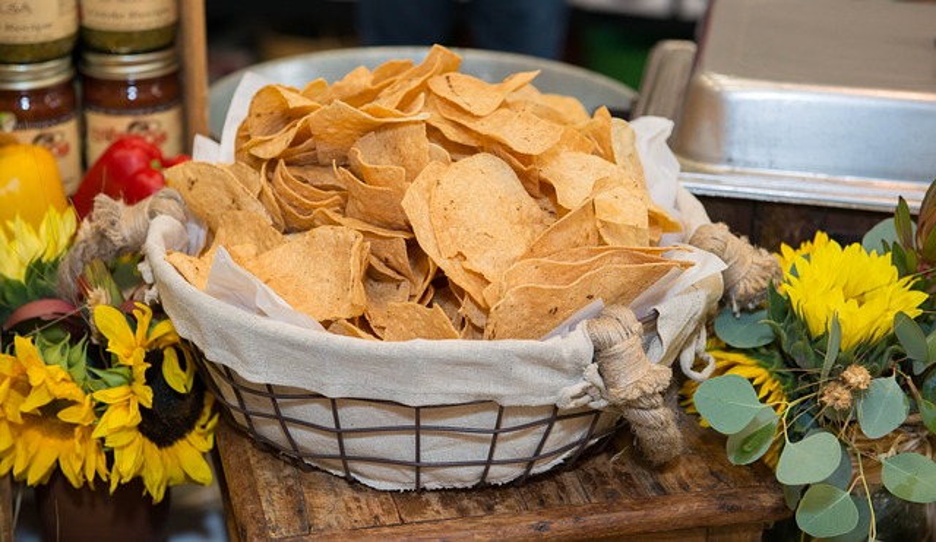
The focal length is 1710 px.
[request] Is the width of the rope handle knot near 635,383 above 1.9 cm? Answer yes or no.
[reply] Yes.
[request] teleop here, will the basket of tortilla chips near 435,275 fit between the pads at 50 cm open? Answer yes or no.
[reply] Yes.
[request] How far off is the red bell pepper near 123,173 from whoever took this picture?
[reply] Approx. 150.6 cm.
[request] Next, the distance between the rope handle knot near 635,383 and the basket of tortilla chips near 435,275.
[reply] Approx. 18.7 cm.
